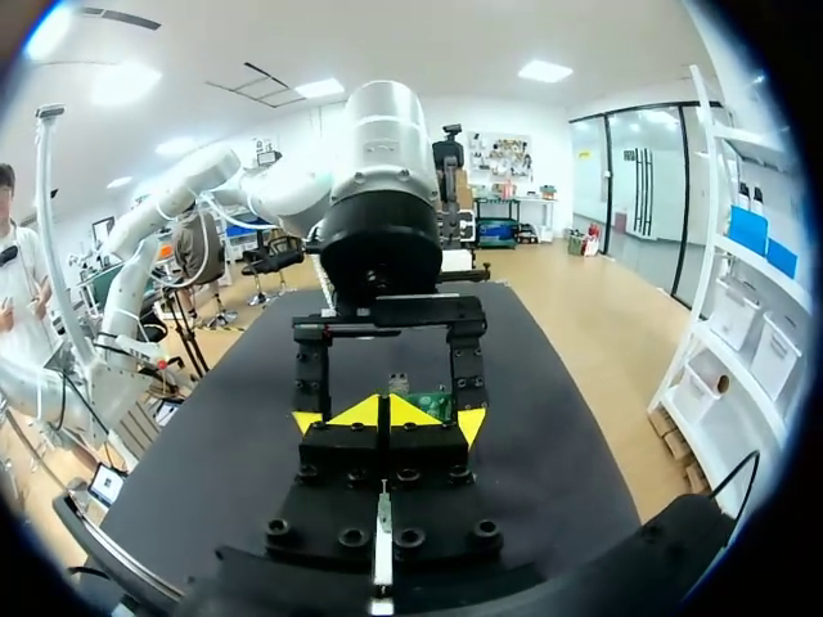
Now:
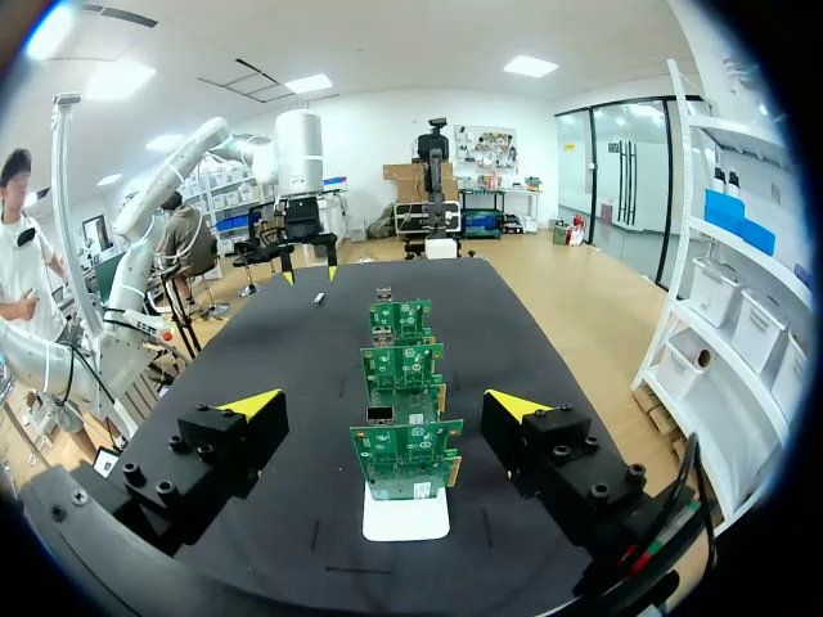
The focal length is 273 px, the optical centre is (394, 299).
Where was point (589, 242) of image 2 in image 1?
[604, 252]
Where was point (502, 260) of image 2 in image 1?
[516, 270]
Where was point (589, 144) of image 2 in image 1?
[604, 151]
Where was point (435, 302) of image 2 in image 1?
hidden
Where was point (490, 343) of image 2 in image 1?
[515, 399]
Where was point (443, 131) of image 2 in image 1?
[457, 138]
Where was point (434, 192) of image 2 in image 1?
[448, 201]
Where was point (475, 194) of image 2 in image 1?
[489, 203]
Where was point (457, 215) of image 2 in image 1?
[471, 224]
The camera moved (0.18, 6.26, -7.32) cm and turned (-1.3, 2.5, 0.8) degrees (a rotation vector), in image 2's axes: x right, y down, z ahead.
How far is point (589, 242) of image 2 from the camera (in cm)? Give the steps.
Same point in image 1: (604, 252)
Lens distortion: too large to triangulate
Estimated depth ≈ 350.1 cm
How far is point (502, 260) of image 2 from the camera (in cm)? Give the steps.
Same point in image 1: (516, 270)
Lens distortion: too large to triangulate
Estimated depth ≈ 297.3 cm
